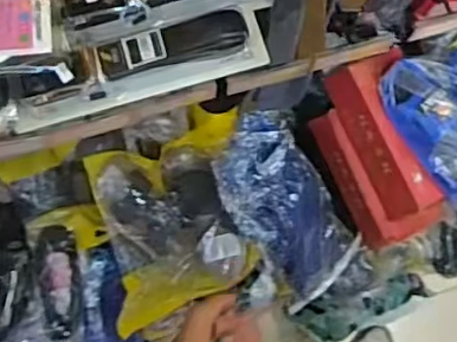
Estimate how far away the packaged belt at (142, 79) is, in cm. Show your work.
Edge pixels: (18, 111), (264, 40)
Actual size ≈ 28.8 cm
Size in pixels = sqrt((264 - 18)^2 + (111 - 40)^2) = 256 px
Focal length ≈ 680 px
Depth = focal length * actual size / size in pixels = 680 * 28.8 / 256 = 76.5 cm
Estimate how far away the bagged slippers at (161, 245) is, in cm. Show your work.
Edge pixels: (120, 151), (157, 339)
Actual size ≈ 35.0 cm
Size in pixels = sqrt((157 - 120)^2 + (339 - 151)^2) = 192 px
Depth = focal length * actual size / size in pixels = 680 * 35.0 / 192 = 124.0 cm
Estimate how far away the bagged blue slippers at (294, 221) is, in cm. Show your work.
Edge pixels: (238, 123), (330, 286)
Actual size ≈ 35.1 cm
Size in pixels = sqrt((330 - 238)^2 + (286 - 123)^2) = 187 px
Depth = focal length * actual size / size in pixels = 680 * 35.1 / 187 = 127.6 cm
